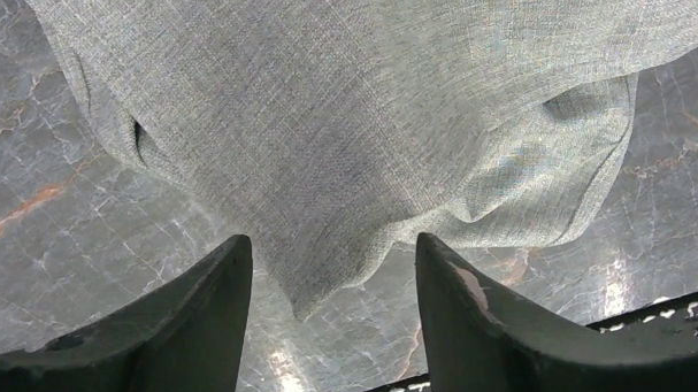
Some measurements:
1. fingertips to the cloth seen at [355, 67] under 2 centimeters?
no
